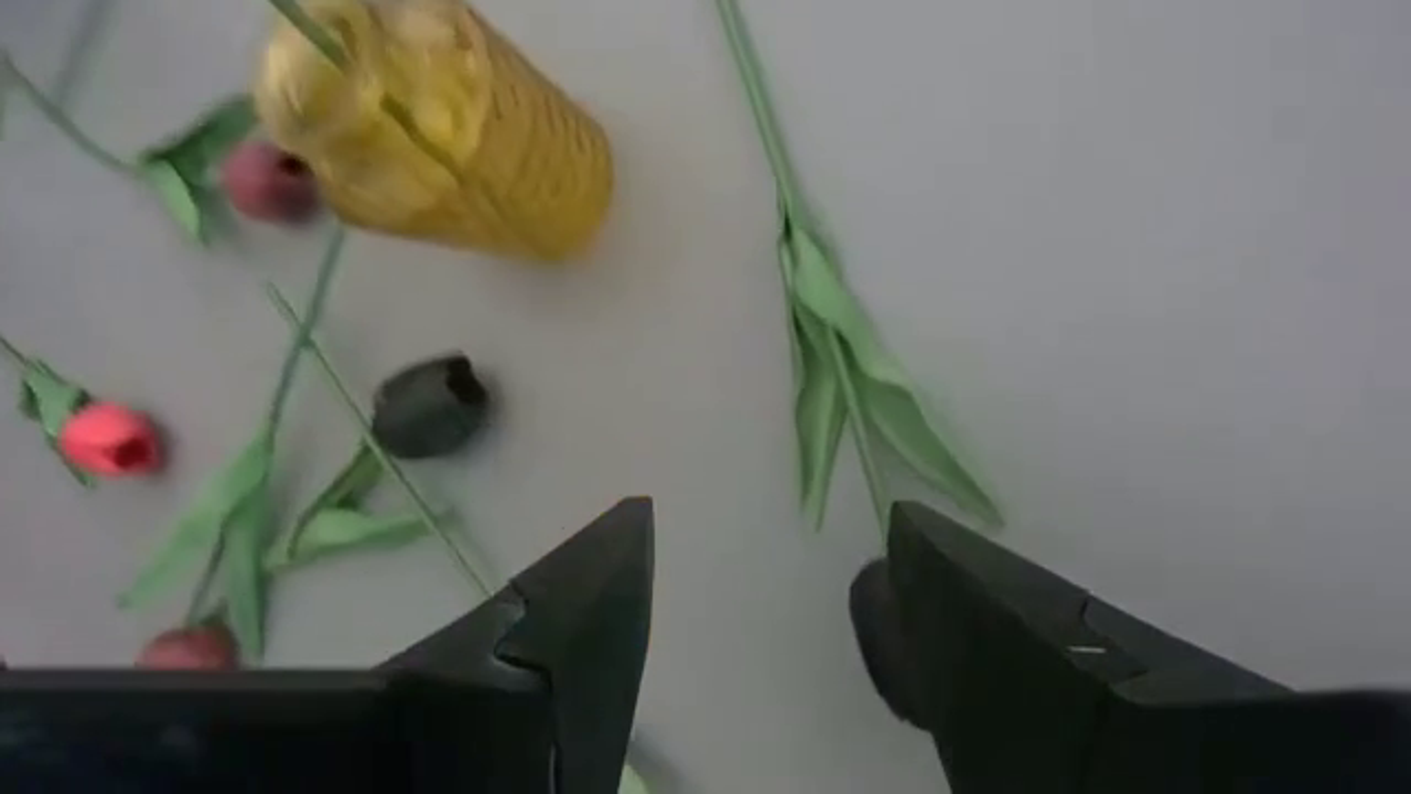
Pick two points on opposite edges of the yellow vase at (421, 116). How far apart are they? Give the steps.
True size ≈ 10.4 cm
Opposite edges: (257, 86), (608, 151)
Size in the image = √((608 − 257)² + (151 − 86)²) = 357 px
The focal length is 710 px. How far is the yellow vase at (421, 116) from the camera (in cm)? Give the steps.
Distance = focal length × true size / size in the image = 710 × 10.4 / 357 = 20.7 cm
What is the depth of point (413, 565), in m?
0.29
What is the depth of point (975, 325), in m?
0.20
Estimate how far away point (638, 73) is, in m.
0.25
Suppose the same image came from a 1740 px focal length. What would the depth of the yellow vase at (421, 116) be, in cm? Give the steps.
Distance = focal length × true size / size in the image = 1740 × 10.4 / 357 = 50.7 cm
